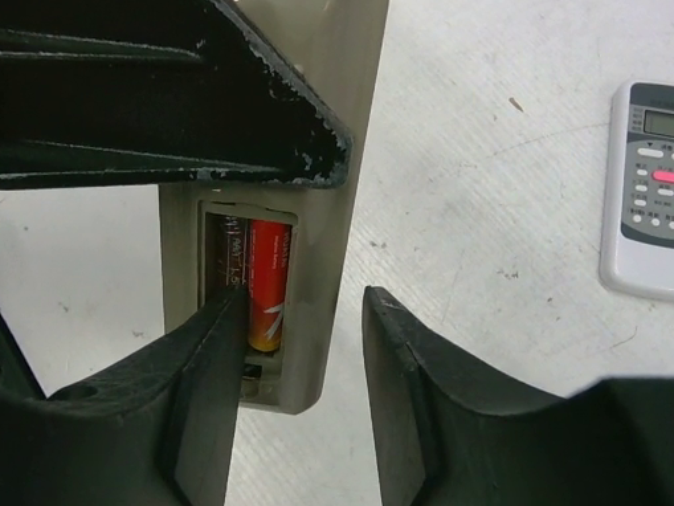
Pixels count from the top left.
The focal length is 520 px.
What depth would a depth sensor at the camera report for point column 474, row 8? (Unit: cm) It's roughly 35.8 cm from the lens.
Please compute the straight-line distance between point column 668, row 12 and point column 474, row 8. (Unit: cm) Best guess: 12.7 cm.
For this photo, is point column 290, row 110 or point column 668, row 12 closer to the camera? Going with point column 290, row 110.
